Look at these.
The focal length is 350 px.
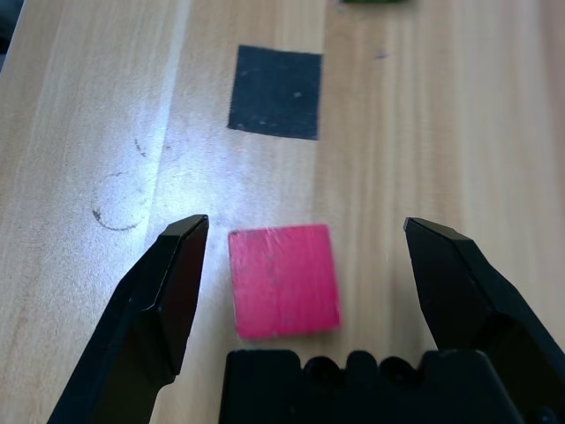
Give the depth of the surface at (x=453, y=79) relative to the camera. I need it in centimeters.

It's 20.3 centimeters away.

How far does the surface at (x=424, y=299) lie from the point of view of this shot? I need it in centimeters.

The surface at (x=424, y=299) sits about 11.0 centimeters away.

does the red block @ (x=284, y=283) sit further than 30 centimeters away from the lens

nope

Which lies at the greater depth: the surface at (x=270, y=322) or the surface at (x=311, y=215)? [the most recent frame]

The surface at (x=311, y=215) is farther.

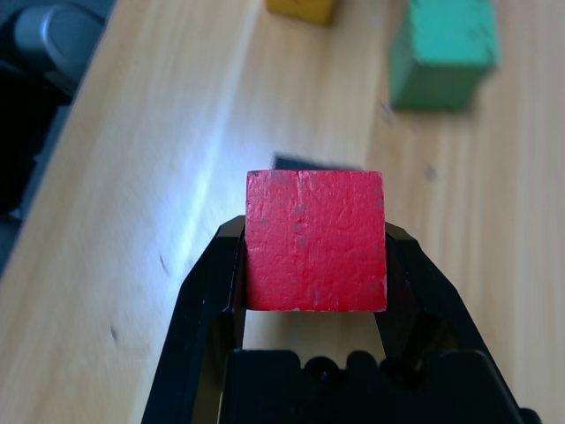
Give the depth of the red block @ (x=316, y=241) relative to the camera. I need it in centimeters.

Its depth is about 10.4 centimeters.

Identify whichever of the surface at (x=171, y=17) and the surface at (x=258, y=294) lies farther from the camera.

That would be the surface at (x=171, y=17).

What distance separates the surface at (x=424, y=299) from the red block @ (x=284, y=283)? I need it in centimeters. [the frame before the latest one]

Close to 4.9 centimeters.

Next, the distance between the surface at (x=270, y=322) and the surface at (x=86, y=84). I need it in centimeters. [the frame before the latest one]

The distance is about 15.8 centimeters.

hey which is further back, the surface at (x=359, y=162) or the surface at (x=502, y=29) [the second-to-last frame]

the surface at (x=502, y=29)

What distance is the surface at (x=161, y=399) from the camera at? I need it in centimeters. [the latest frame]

Roughly 6.2 centimeters.

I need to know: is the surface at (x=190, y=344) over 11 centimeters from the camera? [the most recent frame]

nope

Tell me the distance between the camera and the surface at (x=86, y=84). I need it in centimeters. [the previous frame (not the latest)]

18.5 centimeters from the camera.

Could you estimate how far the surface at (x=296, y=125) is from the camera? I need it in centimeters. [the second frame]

That's 19.4 centimeters.

